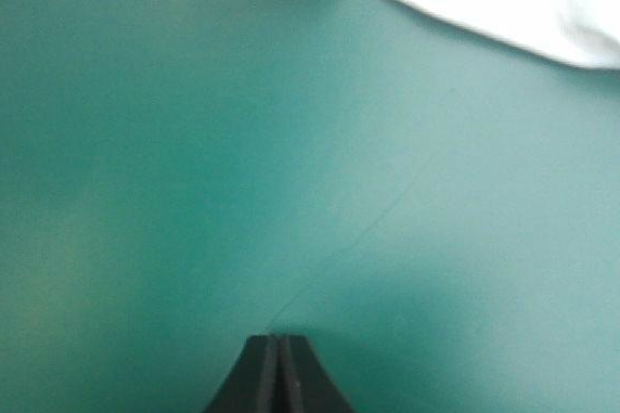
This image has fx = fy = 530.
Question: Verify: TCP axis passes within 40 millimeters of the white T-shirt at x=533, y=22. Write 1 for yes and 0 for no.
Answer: 0

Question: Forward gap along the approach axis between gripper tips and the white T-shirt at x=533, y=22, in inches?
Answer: 0.7 inches

